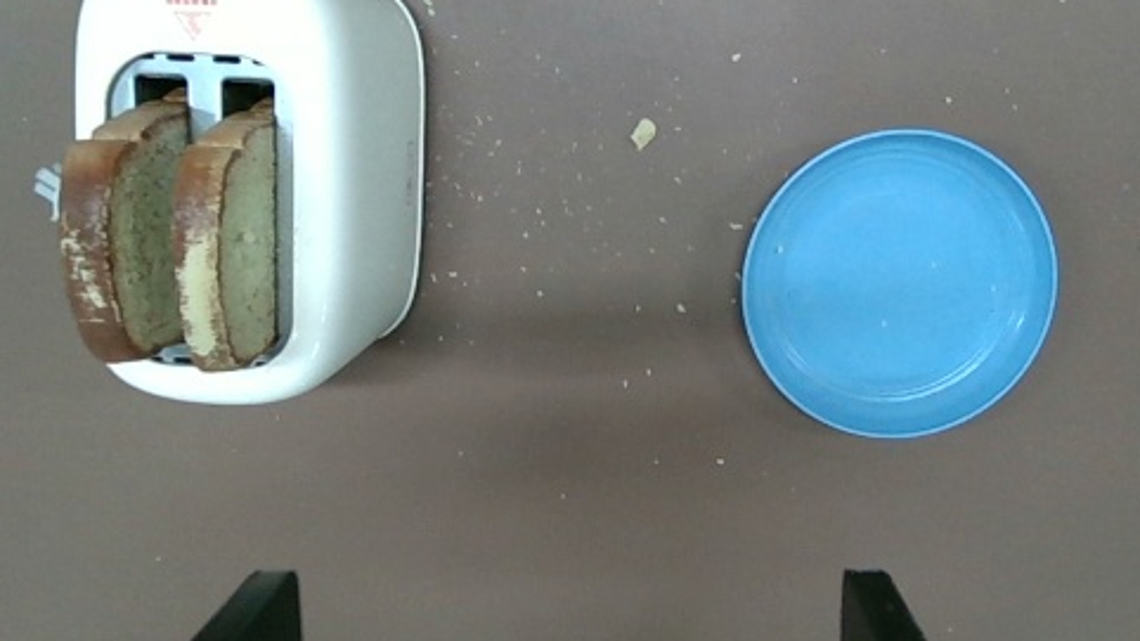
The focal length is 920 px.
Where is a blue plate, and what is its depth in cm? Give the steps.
Pixel: (899, 282)
Edge pixels: (741, 285), (1058, 285)
Size in the image = 1058 - 741 = 317 px
Real size ~ 19.9 cm
Distance from the camera = focal length * real size / size in the image = 920 * 19.9 / 317 = 57.8 cm
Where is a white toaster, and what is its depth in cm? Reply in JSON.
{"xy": [355, 119], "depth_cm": 44.8}
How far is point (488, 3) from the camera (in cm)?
57.2
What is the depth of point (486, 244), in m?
0.60
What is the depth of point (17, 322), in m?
0.61
